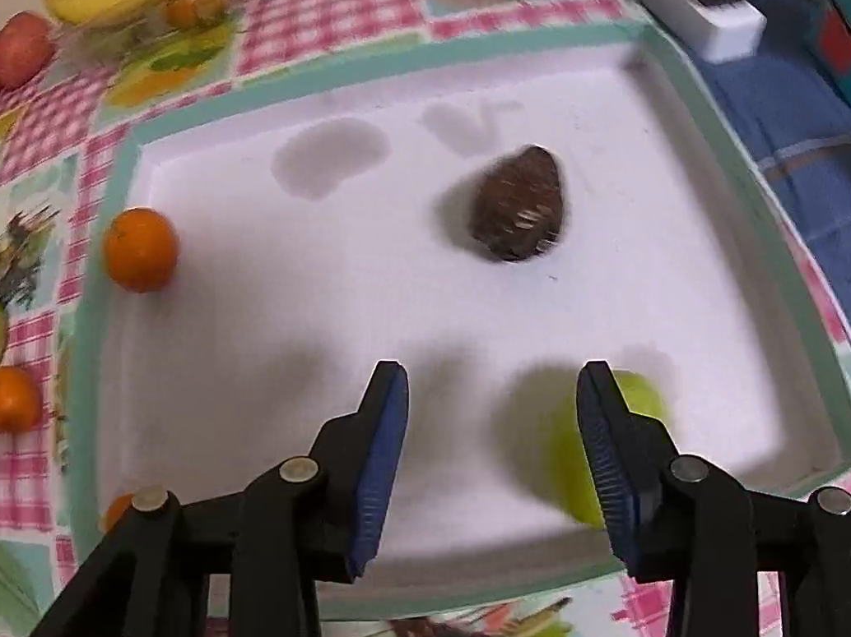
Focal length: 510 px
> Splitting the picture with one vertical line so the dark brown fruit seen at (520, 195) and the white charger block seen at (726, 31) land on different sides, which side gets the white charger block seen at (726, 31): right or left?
right
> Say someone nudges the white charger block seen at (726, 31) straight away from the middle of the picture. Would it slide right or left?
right
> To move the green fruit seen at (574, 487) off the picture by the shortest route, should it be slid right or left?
right
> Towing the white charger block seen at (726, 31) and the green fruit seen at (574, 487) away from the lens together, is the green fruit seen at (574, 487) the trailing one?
yes
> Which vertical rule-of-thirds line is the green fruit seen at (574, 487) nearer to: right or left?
right
